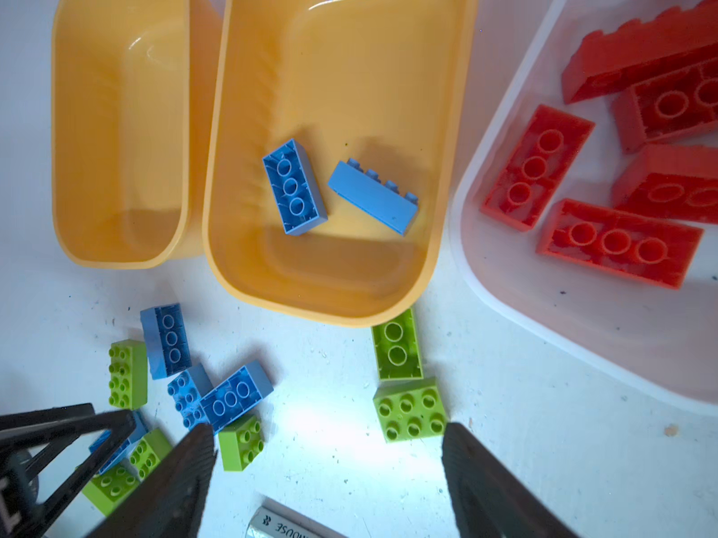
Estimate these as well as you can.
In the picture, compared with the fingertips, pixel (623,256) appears higher.
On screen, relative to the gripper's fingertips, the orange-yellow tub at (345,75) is higher.
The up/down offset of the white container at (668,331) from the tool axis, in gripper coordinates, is 1.0 inches down.
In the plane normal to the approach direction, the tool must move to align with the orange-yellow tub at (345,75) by 0.8 inches to the right and 4.2 inches up.
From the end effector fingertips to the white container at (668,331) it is 8.8 inches.
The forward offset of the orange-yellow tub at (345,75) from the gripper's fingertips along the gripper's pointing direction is 8.7 inches.
